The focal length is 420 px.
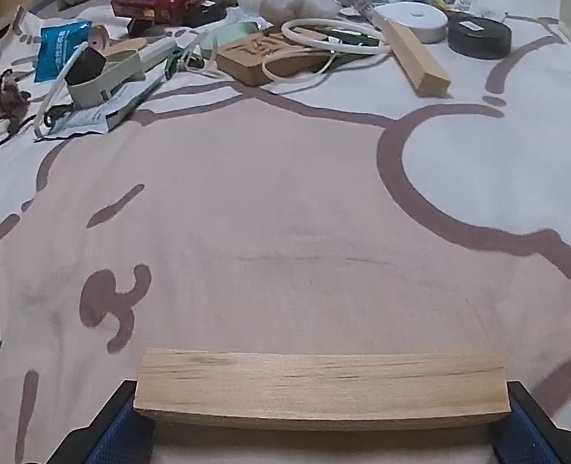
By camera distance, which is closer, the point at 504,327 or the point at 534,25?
the point at 504,327

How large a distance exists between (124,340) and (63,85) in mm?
341

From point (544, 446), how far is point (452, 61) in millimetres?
252

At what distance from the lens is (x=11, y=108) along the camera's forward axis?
0.322 metres

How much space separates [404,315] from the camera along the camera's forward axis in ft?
0.409

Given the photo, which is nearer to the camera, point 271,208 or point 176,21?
point 271,208

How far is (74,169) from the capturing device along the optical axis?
231 millimetres

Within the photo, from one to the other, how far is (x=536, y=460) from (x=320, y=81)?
0.231m

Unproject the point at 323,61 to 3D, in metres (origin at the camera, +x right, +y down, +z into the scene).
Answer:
(0.023, -0.115, 0.263)

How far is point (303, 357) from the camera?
103 millimetres

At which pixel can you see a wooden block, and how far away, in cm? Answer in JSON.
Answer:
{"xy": [320, 387], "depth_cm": 9.8}

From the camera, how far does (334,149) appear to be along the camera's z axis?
0.627 ft

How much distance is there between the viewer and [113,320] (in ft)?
0.469

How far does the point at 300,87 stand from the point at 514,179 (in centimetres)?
13.9

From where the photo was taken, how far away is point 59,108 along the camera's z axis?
0.297 meters

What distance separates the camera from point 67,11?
662 millimetres

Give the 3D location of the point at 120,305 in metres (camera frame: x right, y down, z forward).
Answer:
(-0.063, 0.027, 0.147)

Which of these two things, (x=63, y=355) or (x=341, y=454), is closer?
(x=341, y=454)
